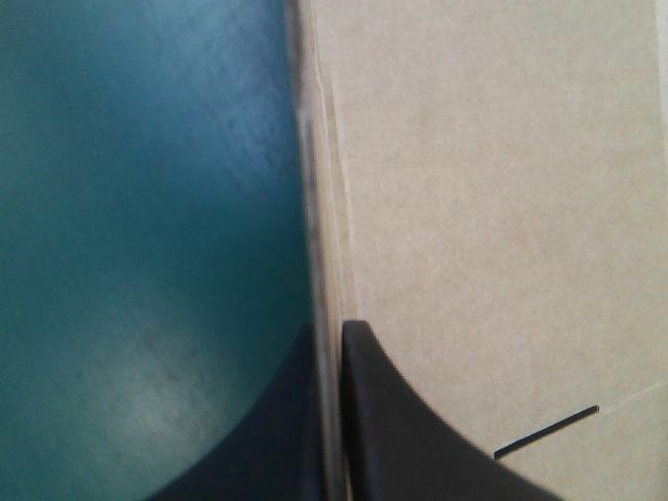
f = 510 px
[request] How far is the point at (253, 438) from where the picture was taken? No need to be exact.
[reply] About 3 inches.
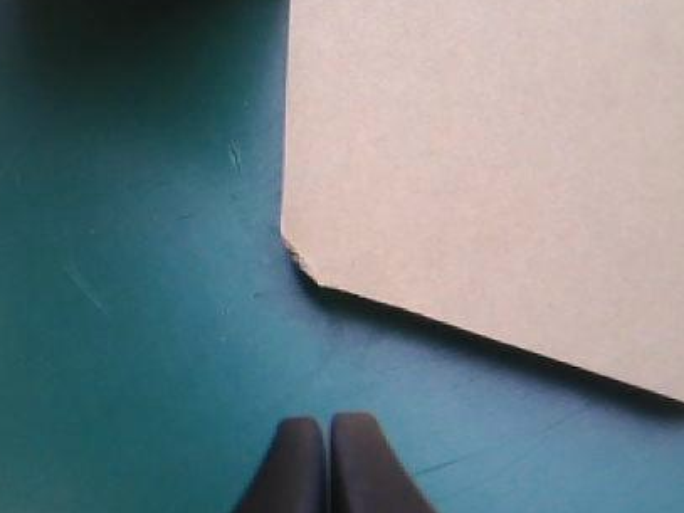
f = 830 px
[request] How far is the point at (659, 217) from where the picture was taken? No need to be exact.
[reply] About 9 inches.
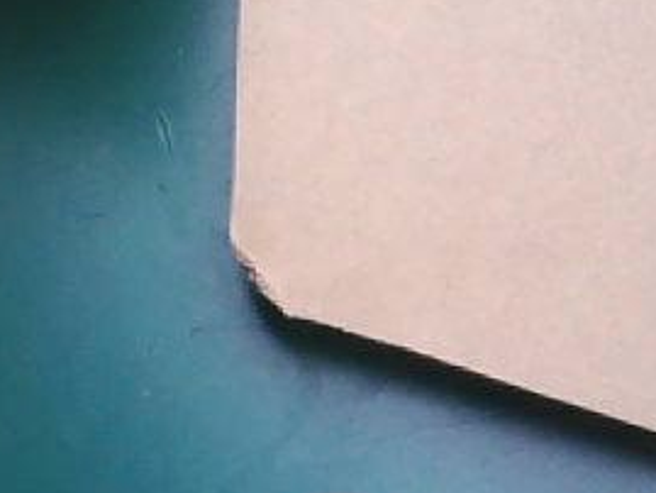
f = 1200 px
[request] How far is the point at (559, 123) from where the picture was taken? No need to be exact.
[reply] About 9 inches.
